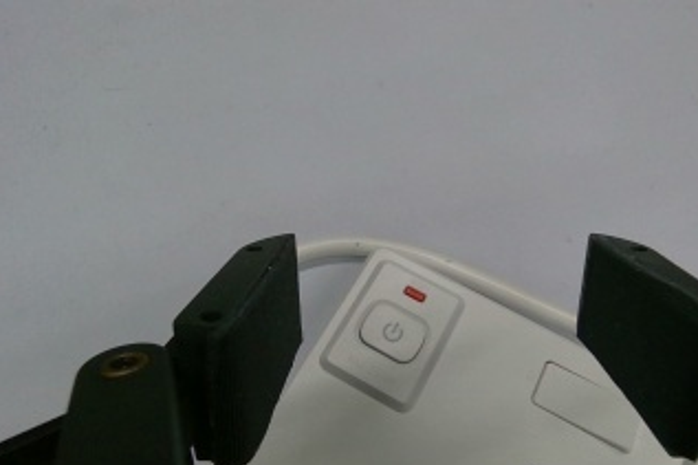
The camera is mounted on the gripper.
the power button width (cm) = 1.9
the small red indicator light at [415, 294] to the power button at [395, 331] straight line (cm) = 1.3
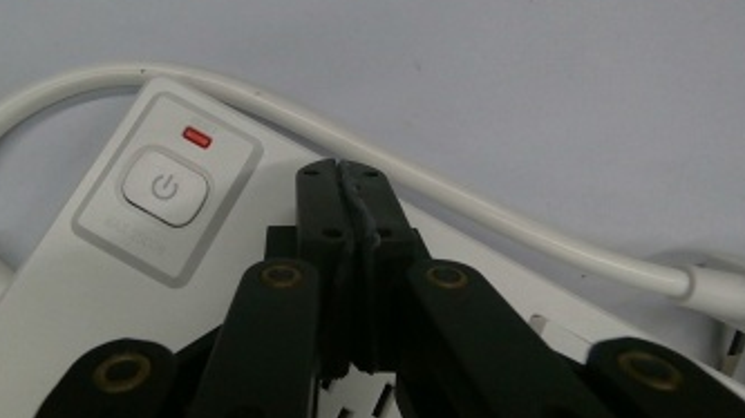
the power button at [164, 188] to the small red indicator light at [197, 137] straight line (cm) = 1.4
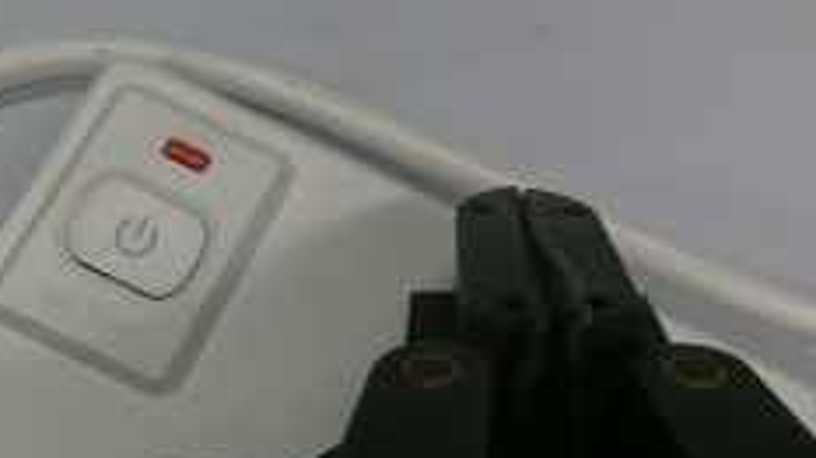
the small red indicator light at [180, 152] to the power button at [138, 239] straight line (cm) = 1.4
